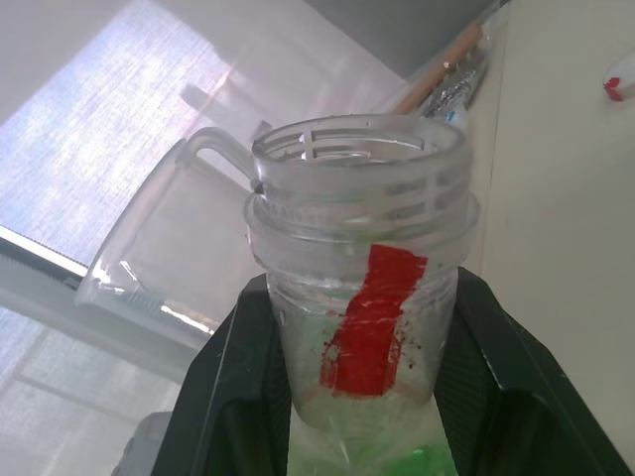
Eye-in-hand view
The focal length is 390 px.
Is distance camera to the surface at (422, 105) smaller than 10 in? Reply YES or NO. NO
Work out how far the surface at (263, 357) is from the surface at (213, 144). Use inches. 12.3
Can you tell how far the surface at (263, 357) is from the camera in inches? 2.5
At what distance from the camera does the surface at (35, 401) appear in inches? 22.0
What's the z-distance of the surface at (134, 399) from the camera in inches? 24.4
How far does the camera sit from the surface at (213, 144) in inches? 13.6
